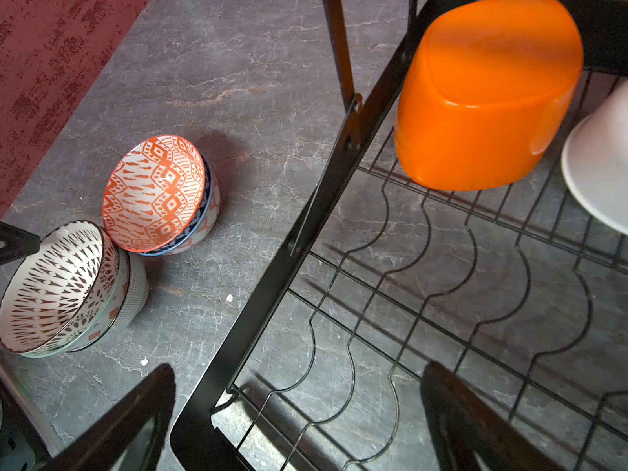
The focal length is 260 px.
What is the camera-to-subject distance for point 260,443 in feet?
0.755

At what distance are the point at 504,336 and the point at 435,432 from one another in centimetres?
16.5

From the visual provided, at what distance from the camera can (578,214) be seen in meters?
0.226

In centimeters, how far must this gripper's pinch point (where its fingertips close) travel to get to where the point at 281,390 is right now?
16.5

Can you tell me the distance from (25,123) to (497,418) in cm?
72.2

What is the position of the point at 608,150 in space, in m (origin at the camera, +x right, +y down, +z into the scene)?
(0.181, -0.049, 0.177)

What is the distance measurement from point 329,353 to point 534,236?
0.181 metres

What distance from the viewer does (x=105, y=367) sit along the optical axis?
11.24 inches

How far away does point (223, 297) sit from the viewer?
0.277 meters

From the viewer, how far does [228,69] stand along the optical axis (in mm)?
379

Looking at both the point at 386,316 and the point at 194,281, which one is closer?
the point at 386,316

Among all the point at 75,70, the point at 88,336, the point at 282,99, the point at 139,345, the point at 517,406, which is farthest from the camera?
the point at 75,70

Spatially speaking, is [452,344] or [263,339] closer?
[452,344]

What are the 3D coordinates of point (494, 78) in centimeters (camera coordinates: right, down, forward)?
(10.7, -8.8, 16.5)

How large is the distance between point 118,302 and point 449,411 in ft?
0.880

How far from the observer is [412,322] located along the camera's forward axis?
0.759ft

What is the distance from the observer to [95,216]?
0.358m

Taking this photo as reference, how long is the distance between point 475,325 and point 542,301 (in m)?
0.050

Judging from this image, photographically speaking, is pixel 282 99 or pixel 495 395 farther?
pixel 282 99

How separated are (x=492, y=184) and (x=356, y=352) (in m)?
0.167

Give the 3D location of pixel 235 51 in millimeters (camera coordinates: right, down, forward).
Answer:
(-120, -261, 387)

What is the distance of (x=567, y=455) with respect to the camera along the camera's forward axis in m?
0.189

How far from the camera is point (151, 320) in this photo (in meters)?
0.289

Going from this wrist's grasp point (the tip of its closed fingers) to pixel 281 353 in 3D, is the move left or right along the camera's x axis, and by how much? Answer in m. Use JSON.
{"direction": "left", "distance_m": 0.023}

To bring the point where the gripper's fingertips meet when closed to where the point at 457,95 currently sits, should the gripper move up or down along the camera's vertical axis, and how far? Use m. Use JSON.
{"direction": "up", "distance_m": 0.129}

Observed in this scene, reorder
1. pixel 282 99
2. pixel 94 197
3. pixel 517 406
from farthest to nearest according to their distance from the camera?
pixel 94 197
pixel 282 99
pixel 517 406

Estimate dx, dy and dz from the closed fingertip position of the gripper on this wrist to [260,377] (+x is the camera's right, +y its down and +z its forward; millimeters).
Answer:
(-43, 75, 150)
